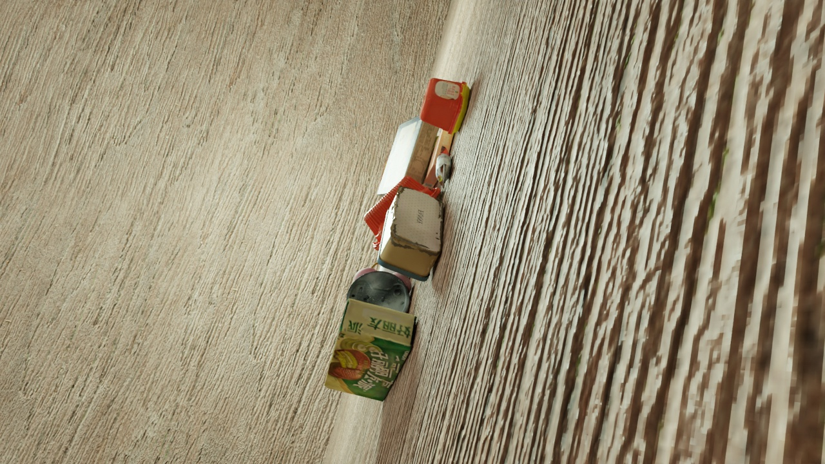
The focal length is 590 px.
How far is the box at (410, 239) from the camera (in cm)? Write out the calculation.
Opposite edges: (426, 193), (400, 273)
Real span ≈ 13.3 cm
Span in the image = √((426 - 400)² + (273 - 193)²) = 84 px
Distance = focal length × real span / span in the image = 590 × 13.3 / 84 = 93.4 cm
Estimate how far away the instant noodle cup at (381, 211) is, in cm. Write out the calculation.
Opposite edges: (374, 248), (440, 189)
Real span ≈ 17.0 cm
Span in the image = √((440 - 374)² + (248 - 189)²) = 89 px
Distance = focal length × real span / span in the image = 590 × 17.0 / 89 = 112.7 cm
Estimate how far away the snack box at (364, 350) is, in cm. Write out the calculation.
Opposite edges: (384, 307), (359, 396)
Real span ≈ 15.4 cm
Span in the image = √((384 - 359)² + (396 - 307)²) = 92 px
Distance = focal length × real span / span in the image = 590 × 15.4 / 92 = 98.8 cm
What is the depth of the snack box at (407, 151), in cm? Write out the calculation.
Opposite edges: (413, 118), (389, 191)
Real span ≈ 17.2 cm
Span in the image = √((413 - 389)² + (191 - 118)²) = 77 px
Distance = focal length × real span / span in the image = 590 × 17.2 / 77 = 131.8 cm
